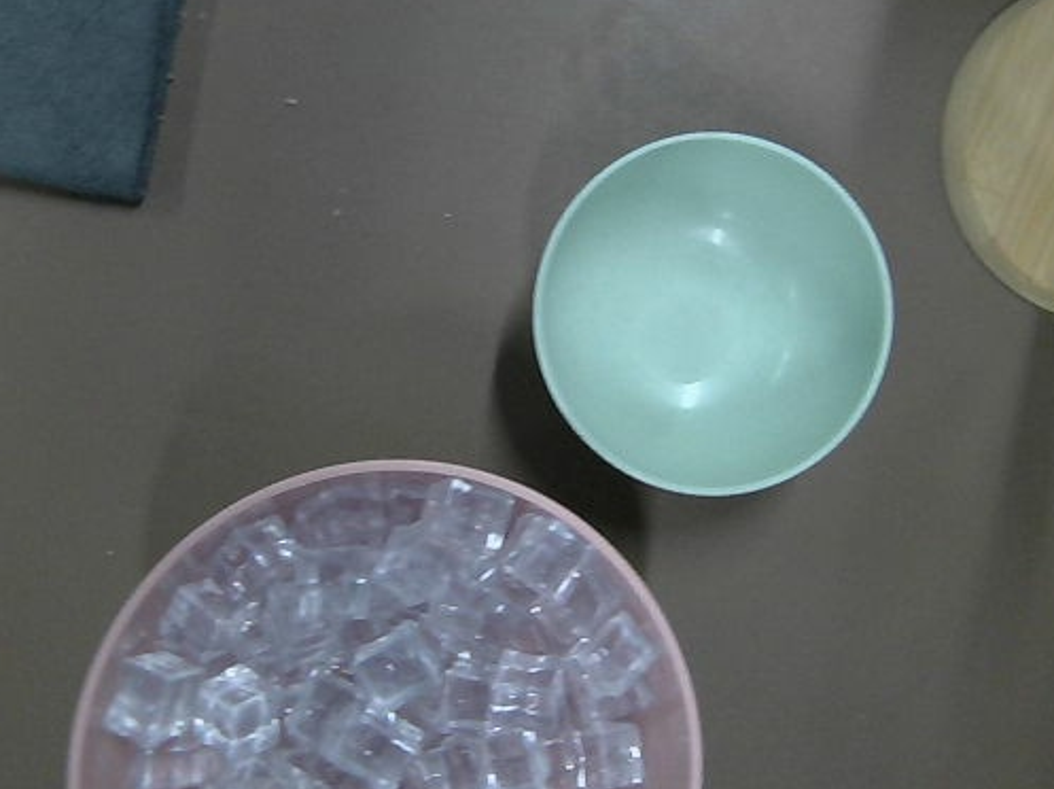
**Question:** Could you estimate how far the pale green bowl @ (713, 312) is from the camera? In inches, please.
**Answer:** 16.1

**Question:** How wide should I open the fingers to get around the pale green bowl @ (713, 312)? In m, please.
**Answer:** 0.135

